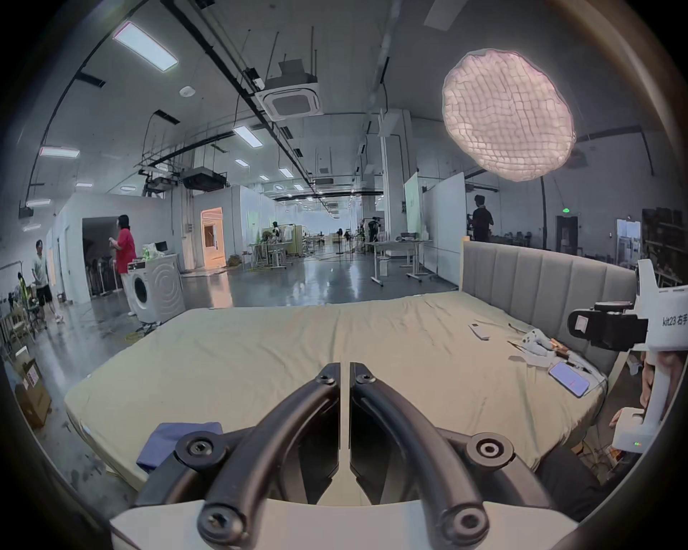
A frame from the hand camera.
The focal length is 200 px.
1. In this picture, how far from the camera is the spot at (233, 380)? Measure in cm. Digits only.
54
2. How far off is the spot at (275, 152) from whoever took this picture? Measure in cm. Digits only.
630
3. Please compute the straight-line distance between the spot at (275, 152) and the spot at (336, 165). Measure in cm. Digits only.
246
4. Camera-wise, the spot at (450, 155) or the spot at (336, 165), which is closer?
spot at (450, 155)
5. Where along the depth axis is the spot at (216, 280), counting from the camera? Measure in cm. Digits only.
460
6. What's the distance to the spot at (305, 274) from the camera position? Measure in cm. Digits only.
473
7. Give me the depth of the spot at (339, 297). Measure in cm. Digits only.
303
